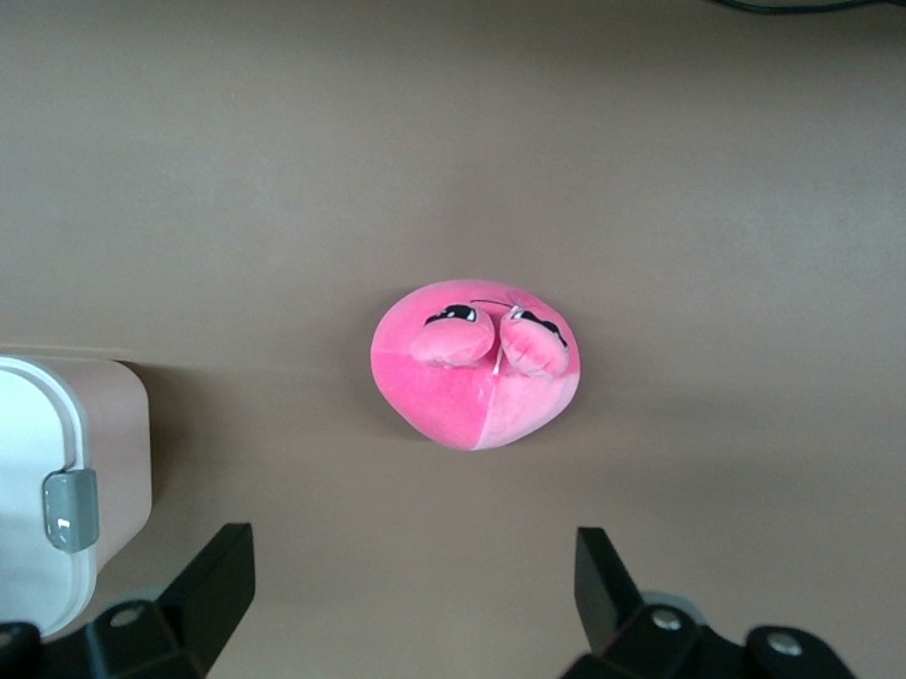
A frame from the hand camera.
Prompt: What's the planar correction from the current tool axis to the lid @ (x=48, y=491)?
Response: 12.0 inches left, 3.4 inches down

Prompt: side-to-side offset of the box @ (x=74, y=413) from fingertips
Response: 11.4 inches left

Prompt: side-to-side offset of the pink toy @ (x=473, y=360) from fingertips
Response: 1.0 inches right

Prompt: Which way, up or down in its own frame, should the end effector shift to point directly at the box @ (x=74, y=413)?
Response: down

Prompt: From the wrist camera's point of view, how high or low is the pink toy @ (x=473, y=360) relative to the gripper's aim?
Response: 0.9 inches up

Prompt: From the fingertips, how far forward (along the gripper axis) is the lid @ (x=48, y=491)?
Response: 10.0 inches

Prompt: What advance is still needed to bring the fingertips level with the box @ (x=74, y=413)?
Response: 10.6 inches

